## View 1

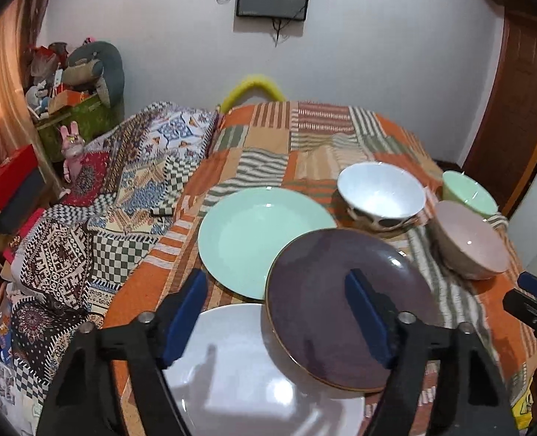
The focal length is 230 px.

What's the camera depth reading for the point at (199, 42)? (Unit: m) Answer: It's 1.024 m away.
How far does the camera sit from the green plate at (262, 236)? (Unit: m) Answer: Depth: 0.309 m.
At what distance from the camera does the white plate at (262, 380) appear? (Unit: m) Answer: 0.174 m from the camera.
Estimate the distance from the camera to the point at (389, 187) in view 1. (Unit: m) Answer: The depth is 0.355 m.
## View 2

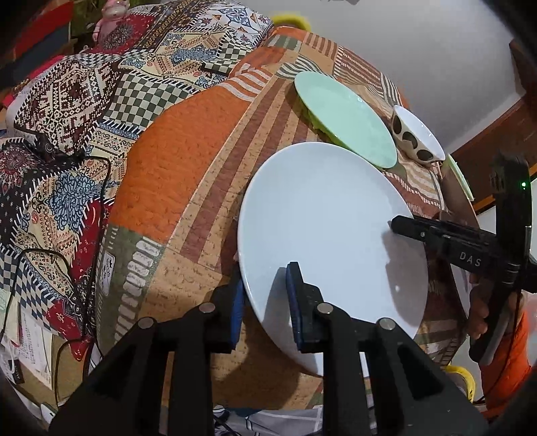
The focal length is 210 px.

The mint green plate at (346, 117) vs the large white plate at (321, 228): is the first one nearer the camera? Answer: no
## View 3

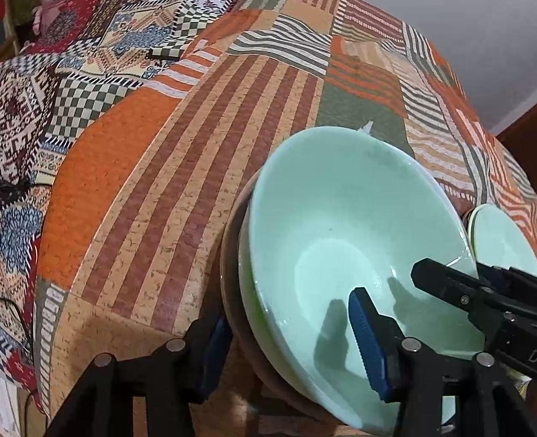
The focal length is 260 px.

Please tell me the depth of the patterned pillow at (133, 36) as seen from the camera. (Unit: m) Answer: Approximately 0.349 m.
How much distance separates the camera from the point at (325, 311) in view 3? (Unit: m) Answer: I'd estimate 0.126 m.
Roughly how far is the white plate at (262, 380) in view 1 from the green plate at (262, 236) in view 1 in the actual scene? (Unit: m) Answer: Roughly 0.186 m in a straight line.
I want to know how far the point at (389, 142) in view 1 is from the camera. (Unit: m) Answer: Its depth is about 0.581 m.
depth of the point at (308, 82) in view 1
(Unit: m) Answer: The camera is 1.269 m from the point at (308, 82) in view 1.
